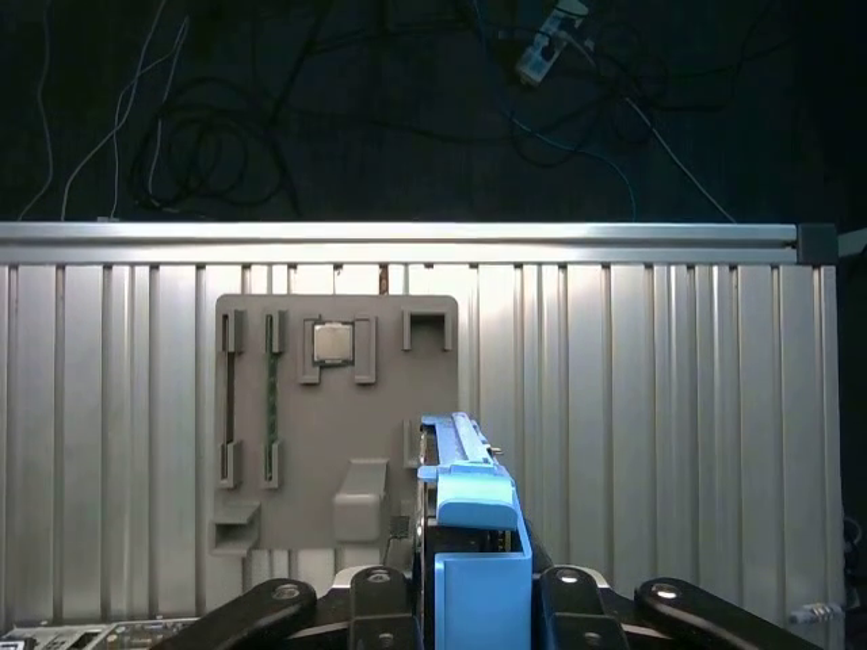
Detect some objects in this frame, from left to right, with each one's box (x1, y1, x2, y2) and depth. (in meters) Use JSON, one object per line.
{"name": "silver square chip", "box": [313, 322, 354, 364], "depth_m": 0.452}
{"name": "white power strip", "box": [516, 0, 588, 87], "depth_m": 1.329}

